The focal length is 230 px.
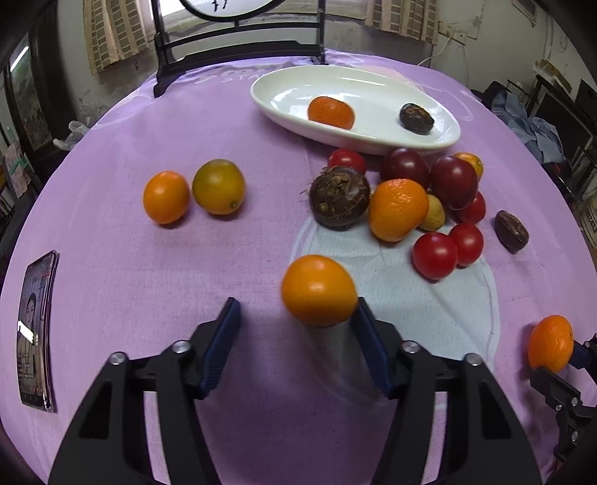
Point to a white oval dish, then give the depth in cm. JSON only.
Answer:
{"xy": [373, 86], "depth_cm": 28.3}

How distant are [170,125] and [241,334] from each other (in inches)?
10.67

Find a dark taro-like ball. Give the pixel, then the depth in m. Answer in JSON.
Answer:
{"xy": [338, 197], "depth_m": 0.139}

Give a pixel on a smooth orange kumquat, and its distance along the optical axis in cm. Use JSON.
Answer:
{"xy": [318, 290], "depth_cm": 9.9}

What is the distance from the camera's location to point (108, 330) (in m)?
0.110

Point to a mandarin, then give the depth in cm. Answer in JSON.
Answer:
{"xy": [331, 112], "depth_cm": 17.6}

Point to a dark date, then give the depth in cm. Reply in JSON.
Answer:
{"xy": [416, 118], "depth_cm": 20.6}

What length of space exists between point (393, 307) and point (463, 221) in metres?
0.104

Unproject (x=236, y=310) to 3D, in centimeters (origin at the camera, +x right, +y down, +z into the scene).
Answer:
(-3.1, 3.4, 11.4)

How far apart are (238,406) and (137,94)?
0.579 metres

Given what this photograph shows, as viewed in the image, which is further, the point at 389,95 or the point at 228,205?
the point at 389,95

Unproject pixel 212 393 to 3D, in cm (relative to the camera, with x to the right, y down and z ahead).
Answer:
(-4.4, 7.8, 9.8)

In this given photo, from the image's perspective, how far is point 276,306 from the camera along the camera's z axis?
0.410 feet

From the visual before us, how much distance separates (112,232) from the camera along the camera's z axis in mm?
151

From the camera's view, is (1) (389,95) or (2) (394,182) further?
(1) (389,95)

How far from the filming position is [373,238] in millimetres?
149

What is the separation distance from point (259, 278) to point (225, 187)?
6.2cm

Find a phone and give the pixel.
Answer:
(36,332)

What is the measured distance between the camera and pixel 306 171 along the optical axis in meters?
0.183

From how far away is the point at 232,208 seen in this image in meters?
0.148

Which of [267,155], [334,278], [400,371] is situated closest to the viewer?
[400,371]

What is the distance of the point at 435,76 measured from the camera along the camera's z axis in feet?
1.296

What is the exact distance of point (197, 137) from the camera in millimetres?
216
